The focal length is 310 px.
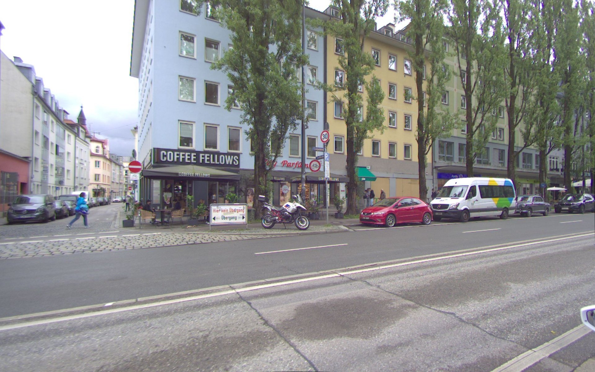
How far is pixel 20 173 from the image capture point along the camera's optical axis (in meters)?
28.7

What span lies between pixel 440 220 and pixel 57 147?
51.0 metres

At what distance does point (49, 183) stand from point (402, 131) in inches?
1749

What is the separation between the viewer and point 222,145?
22.0m

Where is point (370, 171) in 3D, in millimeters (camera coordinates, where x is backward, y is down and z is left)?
(-27486, -1420, -6404)

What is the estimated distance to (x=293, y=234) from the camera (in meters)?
11.2

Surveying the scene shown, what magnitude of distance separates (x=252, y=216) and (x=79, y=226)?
25.6 ft

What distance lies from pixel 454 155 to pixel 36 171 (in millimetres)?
47111

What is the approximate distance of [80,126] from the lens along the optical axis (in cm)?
5810

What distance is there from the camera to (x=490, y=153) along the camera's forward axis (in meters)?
39.5

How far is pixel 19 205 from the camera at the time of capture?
18579 mm

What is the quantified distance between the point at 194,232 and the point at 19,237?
5365 mm

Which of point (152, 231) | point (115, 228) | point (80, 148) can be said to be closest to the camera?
point (152, 231)

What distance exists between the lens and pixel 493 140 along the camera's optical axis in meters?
39.8

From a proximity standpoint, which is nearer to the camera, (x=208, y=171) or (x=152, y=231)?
(x=152, y=231)

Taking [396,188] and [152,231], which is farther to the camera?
[396,188]

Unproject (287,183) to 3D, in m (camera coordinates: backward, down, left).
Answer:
(-24.75, -0.37, 1.03)

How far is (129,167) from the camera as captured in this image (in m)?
14.6

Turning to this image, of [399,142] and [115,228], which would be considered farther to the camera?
[399,142]

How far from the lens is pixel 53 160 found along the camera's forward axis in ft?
137

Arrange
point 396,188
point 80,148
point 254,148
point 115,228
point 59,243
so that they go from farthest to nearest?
point 80,148 → point 396,188 → point 254,148 → point 115,228 → point 59,243

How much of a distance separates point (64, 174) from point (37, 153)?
16644mm

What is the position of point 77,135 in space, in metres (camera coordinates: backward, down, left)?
(-55.44, -9.15, 40.38)
